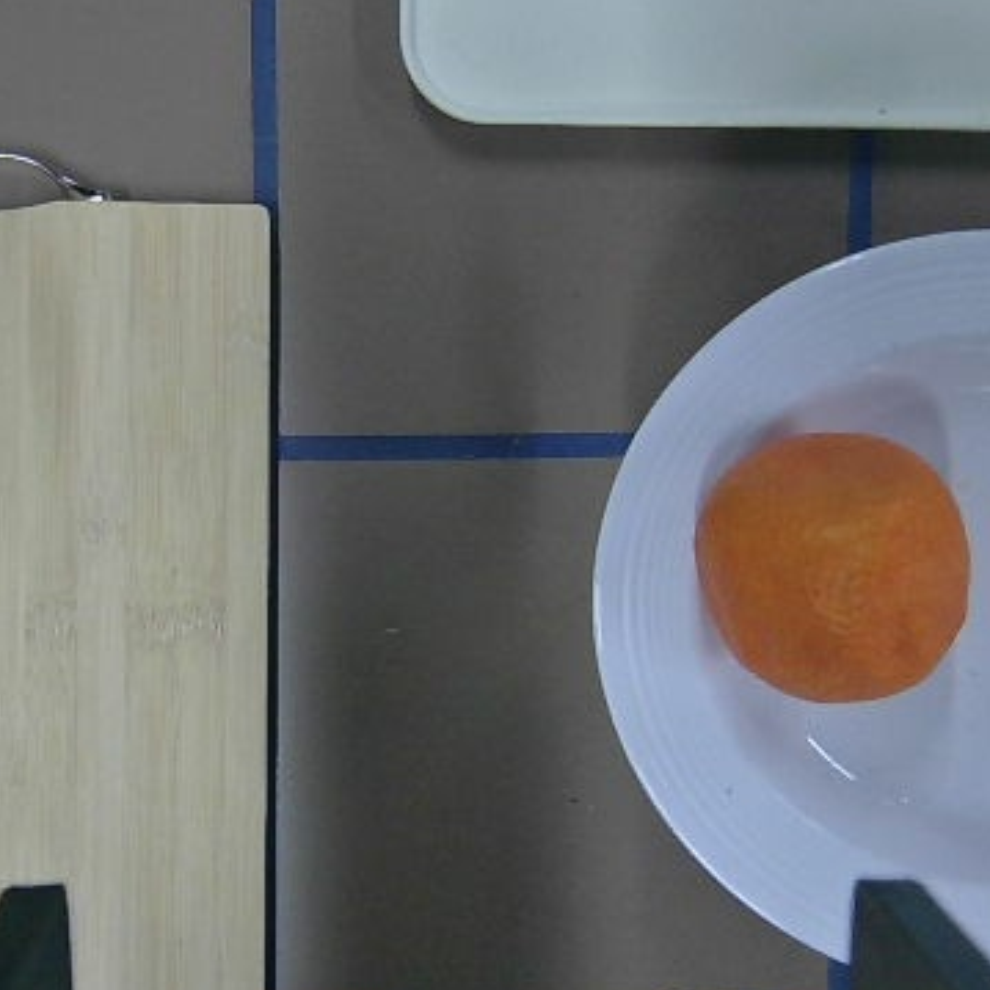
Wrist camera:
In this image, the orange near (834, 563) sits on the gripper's right.
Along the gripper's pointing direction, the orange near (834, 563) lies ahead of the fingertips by 0.289 meters.
